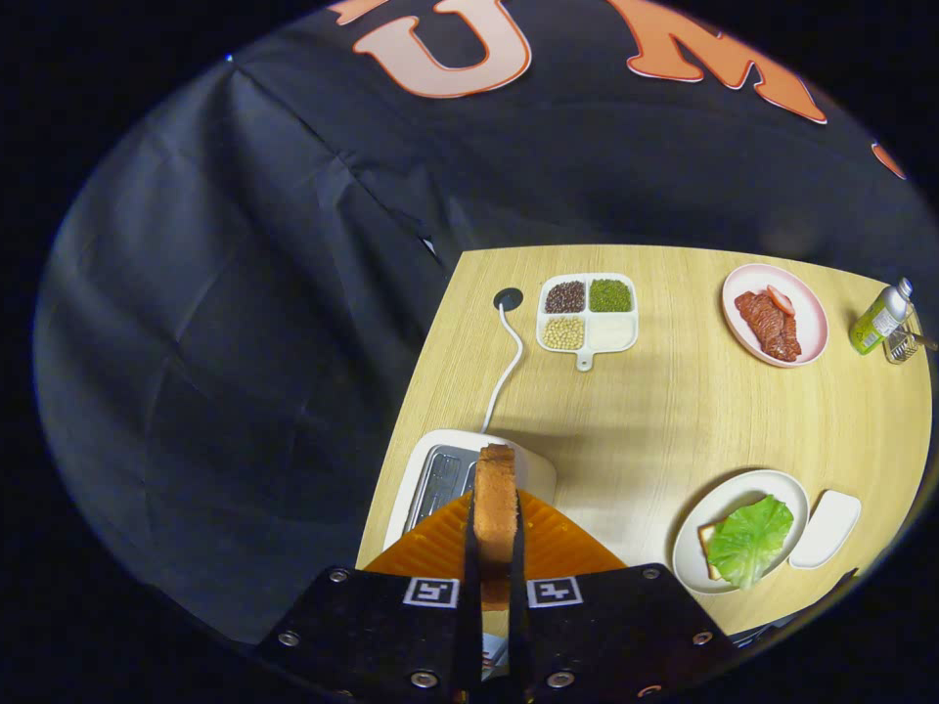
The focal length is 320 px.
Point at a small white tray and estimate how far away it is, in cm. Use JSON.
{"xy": [595, 319], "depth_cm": 46.1}
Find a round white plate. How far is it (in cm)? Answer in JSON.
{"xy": [751, 277], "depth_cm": 39.5}
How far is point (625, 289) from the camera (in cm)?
47.1
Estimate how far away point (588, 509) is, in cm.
35.1
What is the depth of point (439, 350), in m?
0.557
